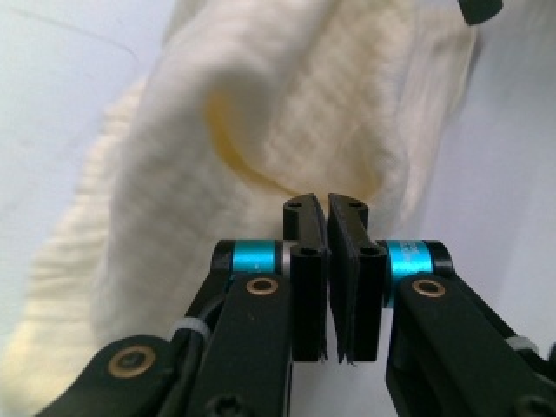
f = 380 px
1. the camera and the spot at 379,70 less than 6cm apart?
nope
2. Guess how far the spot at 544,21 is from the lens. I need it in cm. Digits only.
23.4
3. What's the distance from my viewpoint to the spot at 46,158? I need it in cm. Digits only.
18.6
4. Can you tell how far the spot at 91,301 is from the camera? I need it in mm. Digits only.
147
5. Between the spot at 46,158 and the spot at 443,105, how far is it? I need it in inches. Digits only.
8.1
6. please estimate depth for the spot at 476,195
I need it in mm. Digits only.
169
